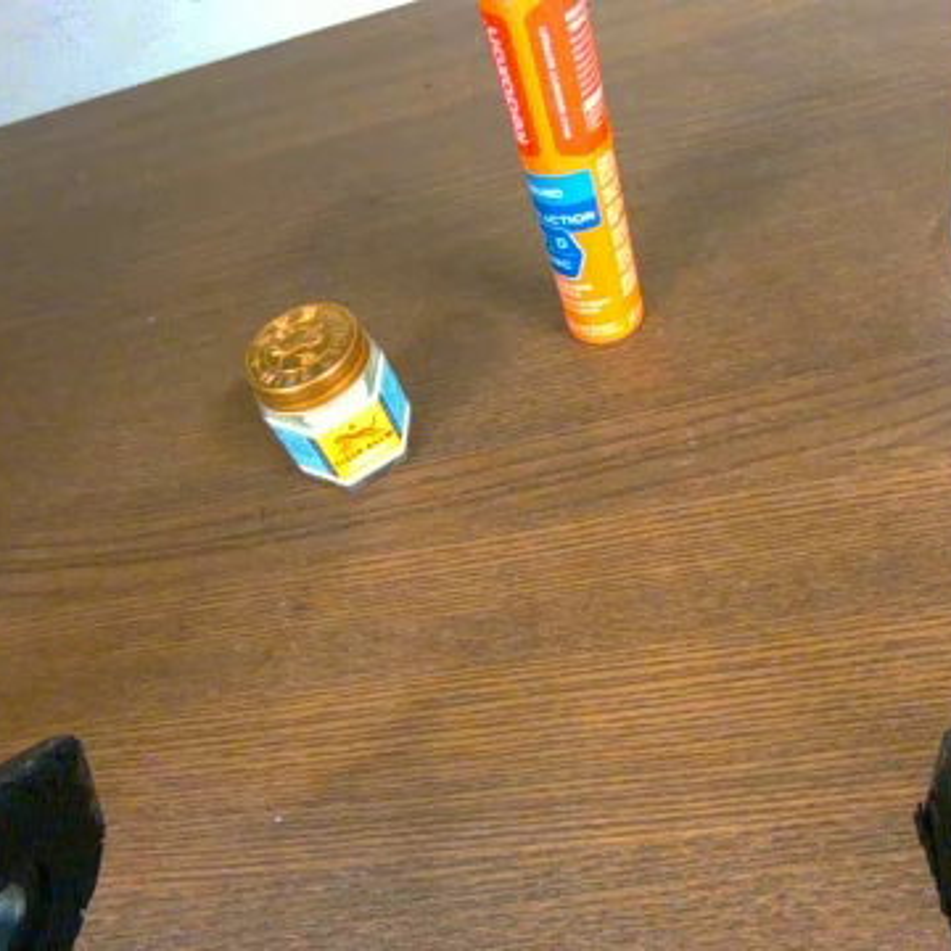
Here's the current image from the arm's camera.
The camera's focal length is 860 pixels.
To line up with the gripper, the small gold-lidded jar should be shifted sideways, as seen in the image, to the right.
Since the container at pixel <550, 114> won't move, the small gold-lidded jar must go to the right in the image to meet it.
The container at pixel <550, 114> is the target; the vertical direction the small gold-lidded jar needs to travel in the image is up.
